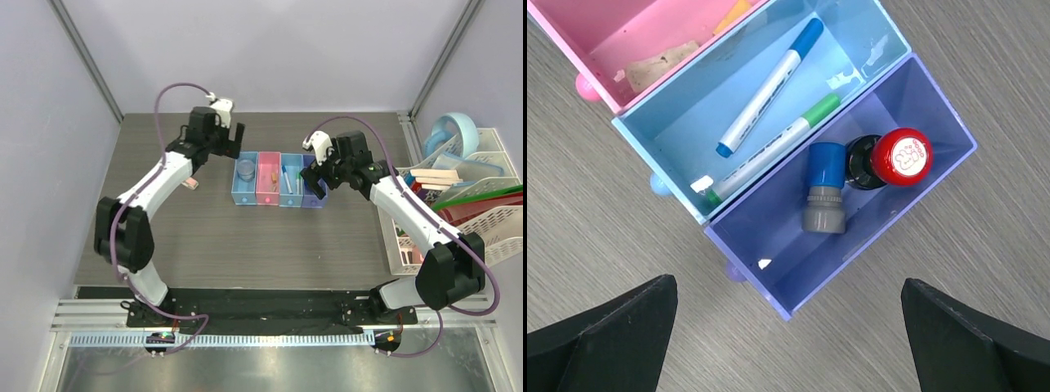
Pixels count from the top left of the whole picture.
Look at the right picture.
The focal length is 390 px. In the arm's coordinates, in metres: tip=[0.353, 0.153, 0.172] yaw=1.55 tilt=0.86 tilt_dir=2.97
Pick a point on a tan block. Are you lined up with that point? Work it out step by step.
Tan block: pixel (657, 66)
Going straight down, the gripper lands at: (757, 255)
Gap right in the picture ≈ -0.070 m
Gap up in the picture ≈ 0.132 m
Picture right, in the arm's axes = (cos(yaw), sin(yaw)) = (cos(1.55), sin(1.55)) = (0.021, 1.000)
Picture up, in the arm's axes = (-sin(yaw), cos(yaw)) = (-1.000, 0.021)
Move = gap right × picture right + gap up × picture up = -0.070 × (0.021, 1.000) + 0.132 × (-1.000, 0.021) = (-0.133, -0.067) m
Target = tip + move = (0.353, 0.153) + (-0.133, -0.067) = (0.220, 0.086) m
Length of the move = √((-0.133)² + (-0.067)²) = 0.149 m
Lined up (within 0.02 m)? 0.149 ≥ 0.02, so no
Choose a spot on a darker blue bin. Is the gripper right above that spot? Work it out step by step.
Darker blue bin: pixel (773, 254)
Going straight down, the gripper lands at: (757, 255)
Gap right in the picture ≈ 0.013 m
Gap up in the picture ≈ 0.000 m
Picture right, in the arm's axes = (cos(yaw), sin(yaw)) = (cos(1.55), sin(1.55)) = (0.021, 1.000)
Picture up, in the arm's axes = (-sin(yaw), cos(yaw)) = (-1.000, 0.021)
Move = gap right × picture right + gap up × picture up = 0.013 × (0.021, 1.000) + 0.000 × (-1.000, 0.021) = (0.000, 0.013) m
Target = tip + move = (0.353, 0.153) + (0.000, 0.013) = (0.353, 0.166) m
Length of the move = √(0.000² + 0.013²) = 0.013 m
Lined up (within 0.02 m)? 0.013 < 0.02, so yes
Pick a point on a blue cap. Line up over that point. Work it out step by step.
Blue cap: pixel (771, 88)
Going straight down, the gripper lands at: (757, 255)
Gap right in the picture ≈ 0.008 m
Gap up in the picture ≈ 0.121 m
Picture right, in the arm's axes = (cos(yaw), sin(yaw)) = (cos(1.55), sin(1.55)) = (0.021, 1.000)
Picture up, in the arm's axes = (-sin(yaw), cos(yaw)) = (-1.000, 0.021)
Move = gap right × picture right + gap up × picture up = 0.008 × (0.021, 1.000) + 0.121 × (-1.000, 0.021) = (-0.121, 0.011) m
Target = tip + move = (0.353, 0.153) + (-0.121, 0.011) = (0.232, 0.164) m
Length of the move = √((-0.121)² + 0.011²) = 0.121 m
Lined up before the move (within 0.02 m)? 0.121 ≥ 0.02, so no
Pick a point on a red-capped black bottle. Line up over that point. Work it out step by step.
Red-capped black bottle: pixel (893, 159)
Going straight down, the gripper lands at: (757, 255)
Gap right in the picture ≈ 0.076 m
Gap up in the picture ≈ 0.063 m
Picture right, in the arm's axes = (cos(yaw), sin(yaw)) = (cos(1.55), sin(1.55)) = (0.021, 1.000)
Picture up, in the arm's axes = (-sin(yaw), cos(yaw)) = (-1.000, 0.021)
Move = gap right × picture right + gap up × picture up = 0.076 × (0.021, 1.000) + 0.063 × (-1.000, 0.021) = (-0.061, 0.077) m
Target = tip + move = (0.353, 0.153) + (-0.061, 0.077) = (0.292, 0.230) m
Length of the move = √((-0.061)² + 0.077²) = 0.098 m
Lined up before the move (within 0.02 m)? 0.098 ≥ 0.02, so no
